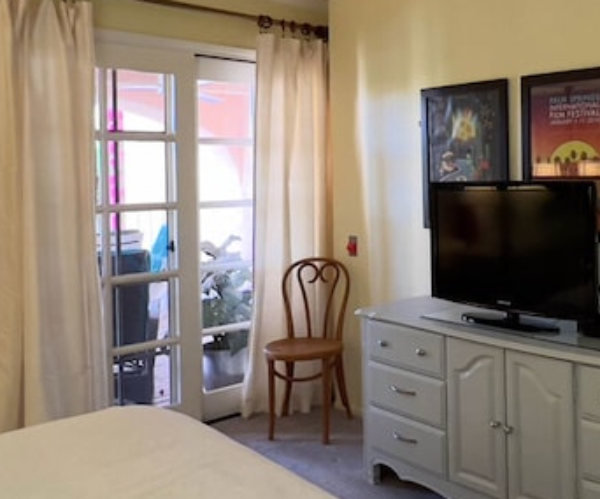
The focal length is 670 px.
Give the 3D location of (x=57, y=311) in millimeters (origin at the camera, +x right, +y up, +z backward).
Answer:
(-1161, -290, -3281)

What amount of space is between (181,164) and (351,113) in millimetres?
1064

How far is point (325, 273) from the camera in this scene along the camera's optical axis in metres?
4.19

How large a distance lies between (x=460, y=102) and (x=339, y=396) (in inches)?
77.6

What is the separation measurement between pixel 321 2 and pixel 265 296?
6.29ft

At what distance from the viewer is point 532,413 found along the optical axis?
2574 mm

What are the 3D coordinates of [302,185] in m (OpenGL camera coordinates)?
(0.02, 0.40, -4.12)

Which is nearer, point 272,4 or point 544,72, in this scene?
point 544,72

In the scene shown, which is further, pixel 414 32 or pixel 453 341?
pixel 414 32

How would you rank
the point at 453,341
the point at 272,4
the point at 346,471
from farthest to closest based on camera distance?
1. the point at 272,4
2. the point at 346,471
3. the point at 453,341

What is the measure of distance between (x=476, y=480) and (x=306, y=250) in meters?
1.80

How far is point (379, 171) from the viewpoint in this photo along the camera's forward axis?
12.6 feet

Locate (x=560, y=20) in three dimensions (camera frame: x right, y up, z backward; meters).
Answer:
(1.18, 1.04, -2.89)

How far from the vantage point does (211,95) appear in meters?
4.00

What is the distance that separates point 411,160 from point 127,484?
8.08 ft

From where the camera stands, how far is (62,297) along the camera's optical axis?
129 inches

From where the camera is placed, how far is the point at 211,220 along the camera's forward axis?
13.4 ft

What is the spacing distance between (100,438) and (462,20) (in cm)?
258

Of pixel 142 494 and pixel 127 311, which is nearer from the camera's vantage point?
pixel 142 494

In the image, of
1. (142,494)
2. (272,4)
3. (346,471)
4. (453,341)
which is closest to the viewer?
(142,494)

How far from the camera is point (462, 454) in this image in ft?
9.37

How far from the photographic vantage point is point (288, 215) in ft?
13.5

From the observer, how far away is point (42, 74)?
319cm
